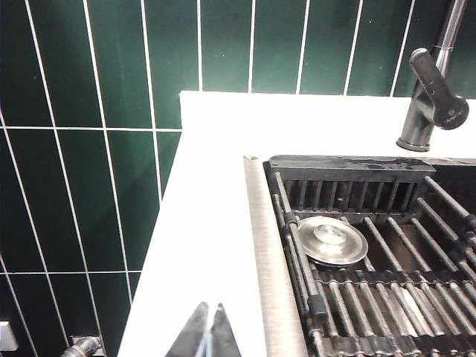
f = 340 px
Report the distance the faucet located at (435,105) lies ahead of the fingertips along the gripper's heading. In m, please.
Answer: 0.346 metres.
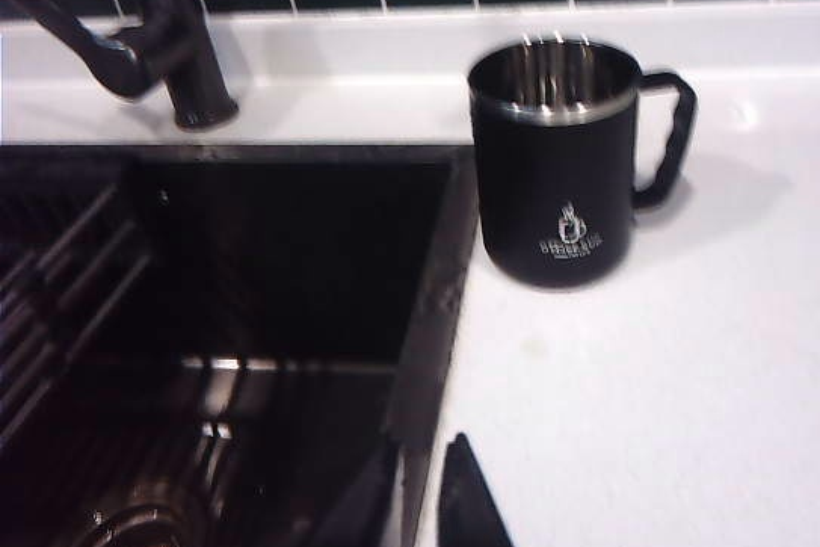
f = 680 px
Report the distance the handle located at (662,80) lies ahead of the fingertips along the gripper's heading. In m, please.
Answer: 0.262 metres.
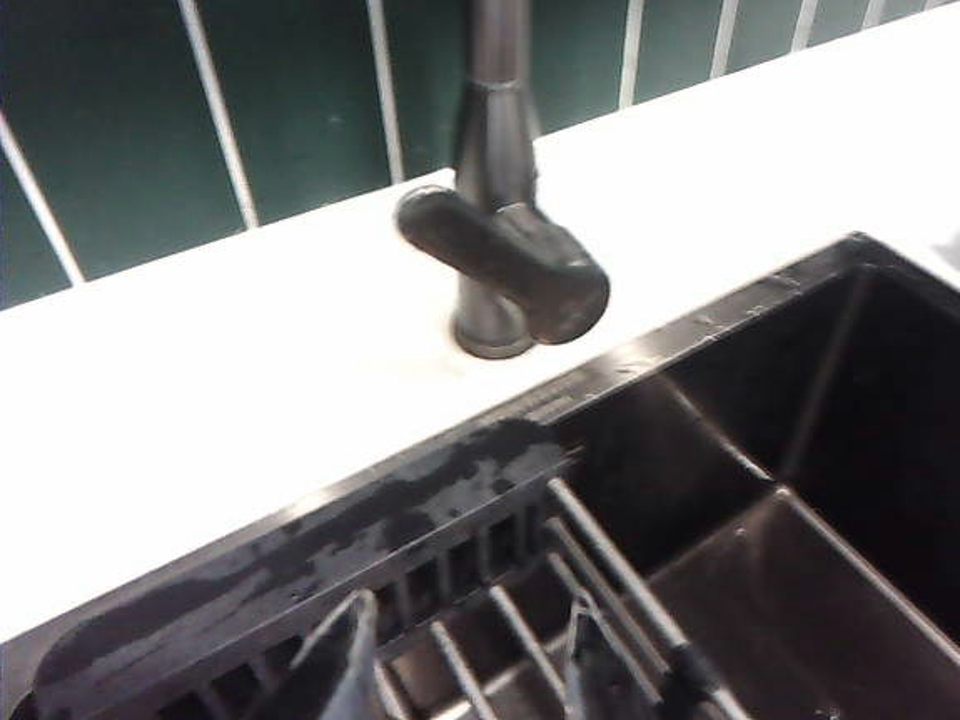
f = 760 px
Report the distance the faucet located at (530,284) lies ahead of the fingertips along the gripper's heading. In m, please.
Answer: 0.195 metres.
